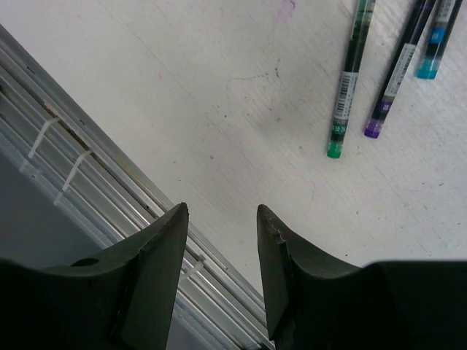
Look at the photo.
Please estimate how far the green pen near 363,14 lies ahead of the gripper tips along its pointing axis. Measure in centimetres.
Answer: 9.6 cm along the approach axis.
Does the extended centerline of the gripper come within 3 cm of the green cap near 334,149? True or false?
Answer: False.
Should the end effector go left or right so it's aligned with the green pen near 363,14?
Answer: Right, that's it.
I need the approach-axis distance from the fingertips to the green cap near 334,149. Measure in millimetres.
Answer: 63 mm forward.
